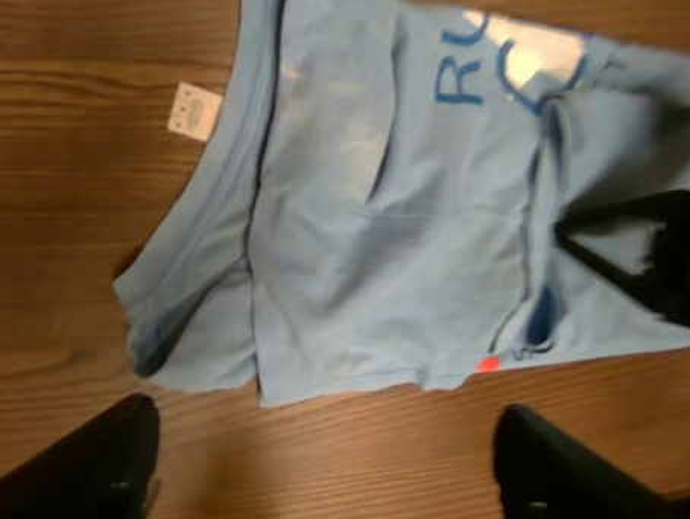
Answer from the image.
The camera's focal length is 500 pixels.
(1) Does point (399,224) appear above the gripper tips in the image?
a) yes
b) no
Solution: a
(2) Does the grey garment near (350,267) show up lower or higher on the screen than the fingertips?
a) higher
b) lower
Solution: a
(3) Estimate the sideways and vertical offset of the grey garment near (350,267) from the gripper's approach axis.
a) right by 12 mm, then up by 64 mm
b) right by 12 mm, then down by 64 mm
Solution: b
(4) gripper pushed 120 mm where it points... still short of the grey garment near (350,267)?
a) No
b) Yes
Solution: b
